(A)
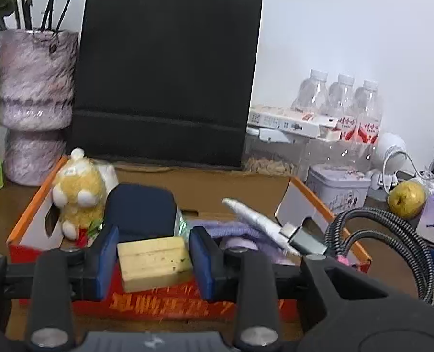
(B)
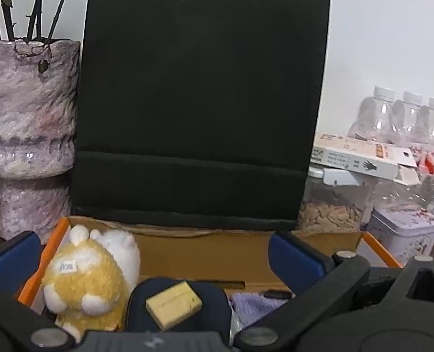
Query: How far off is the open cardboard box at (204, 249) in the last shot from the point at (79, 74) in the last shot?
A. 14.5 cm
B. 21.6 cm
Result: B.
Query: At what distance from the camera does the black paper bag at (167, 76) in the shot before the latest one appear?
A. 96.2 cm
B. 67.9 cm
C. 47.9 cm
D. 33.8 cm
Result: C.
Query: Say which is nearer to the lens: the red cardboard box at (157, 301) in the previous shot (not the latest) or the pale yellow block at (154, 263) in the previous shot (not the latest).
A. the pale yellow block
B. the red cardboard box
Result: A.
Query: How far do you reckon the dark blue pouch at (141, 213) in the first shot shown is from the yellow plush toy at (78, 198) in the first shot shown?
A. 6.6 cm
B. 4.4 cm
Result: A.
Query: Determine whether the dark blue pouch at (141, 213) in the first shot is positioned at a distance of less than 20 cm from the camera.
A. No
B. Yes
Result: A.
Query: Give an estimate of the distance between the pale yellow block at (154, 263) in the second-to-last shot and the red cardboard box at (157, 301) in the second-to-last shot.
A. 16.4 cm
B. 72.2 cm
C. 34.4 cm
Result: A.
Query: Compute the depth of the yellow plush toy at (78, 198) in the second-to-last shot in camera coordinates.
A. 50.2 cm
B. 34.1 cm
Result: B.
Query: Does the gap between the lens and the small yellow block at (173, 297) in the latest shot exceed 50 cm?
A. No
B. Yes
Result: A.
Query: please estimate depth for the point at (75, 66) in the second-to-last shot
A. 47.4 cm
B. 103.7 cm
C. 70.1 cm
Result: A.
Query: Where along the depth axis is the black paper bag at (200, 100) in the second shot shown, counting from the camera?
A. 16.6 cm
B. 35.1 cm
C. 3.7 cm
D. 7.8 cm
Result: B.
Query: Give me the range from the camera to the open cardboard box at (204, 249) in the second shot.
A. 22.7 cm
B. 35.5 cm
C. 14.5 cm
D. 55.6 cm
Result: B.
